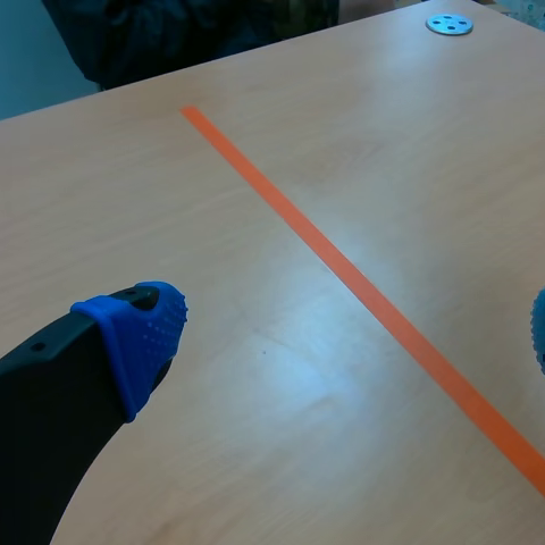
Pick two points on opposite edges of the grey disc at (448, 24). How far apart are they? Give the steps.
True size ≈ 7.9 cm
Edges: (426, 24), (472, 24)
Apparent size = 472 − 426 = 46 px
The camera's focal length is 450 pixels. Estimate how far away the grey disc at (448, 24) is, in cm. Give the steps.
Distance from the camera = focal length × true size ÷ apparent size = 450 × 7.9 ÷ 46 = 77.3 cm
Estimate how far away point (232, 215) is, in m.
0.431
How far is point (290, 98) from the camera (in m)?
0.571
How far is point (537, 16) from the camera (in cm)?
99.5
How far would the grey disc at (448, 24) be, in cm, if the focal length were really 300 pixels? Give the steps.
Distance from the camera = focal length × true size ÷ apparent size = 300 × 7.9 ÷ 46 = 51.5 cm
